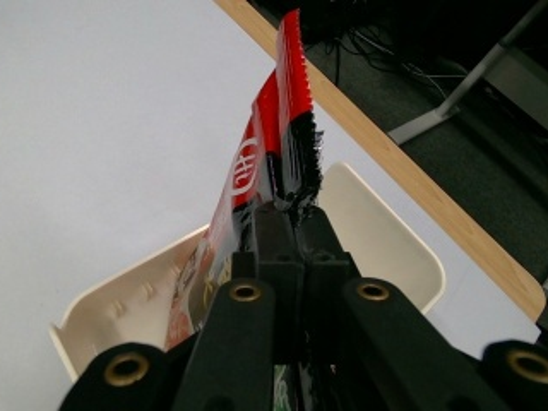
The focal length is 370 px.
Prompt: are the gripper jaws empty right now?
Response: no, they're holding something

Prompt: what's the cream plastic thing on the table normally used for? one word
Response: Storage

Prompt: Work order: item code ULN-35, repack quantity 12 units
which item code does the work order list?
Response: The work order lists item code ULN-35.

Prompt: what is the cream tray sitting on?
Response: the white tabletop

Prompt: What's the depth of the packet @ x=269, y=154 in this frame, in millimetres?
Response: 112

